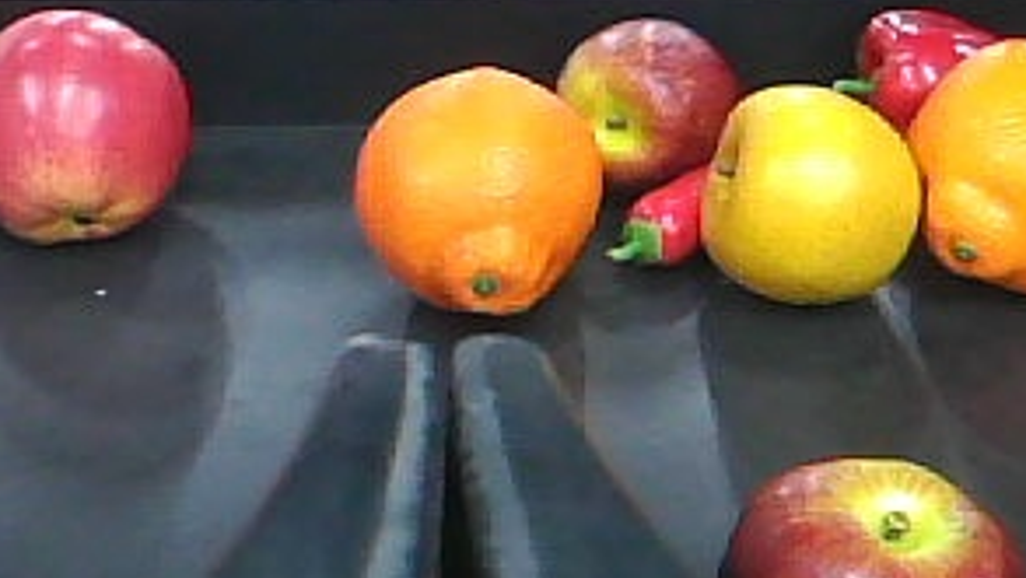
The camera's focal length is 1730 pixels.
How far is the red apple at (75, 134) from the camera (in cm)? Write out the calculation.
Actual size: about 9.5 cm
Endpoints: (75, 12), (75, 239)
Apparent size = 239 - 12 = 227 px
Distance from the camera = focal length * actual size / apparent size = 1730 * 9.5 / 227 = 72.4 cm
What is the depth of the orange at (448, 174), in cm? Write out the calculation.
Actual size: about 9.2 cm
Endpoints: (367, 134), (583, 242)
Apparent size = sqrt((583 - 367)^2 + (242 - 134)^2) = 241 px
Distance from the camera = focal length * actual size / apparent size = 1730 * 9.2 / 241 = 66.0 cm
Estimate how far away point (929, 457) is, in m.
0.580
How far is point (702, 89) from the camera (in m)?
0.733
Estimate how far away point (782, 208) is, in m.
0.634
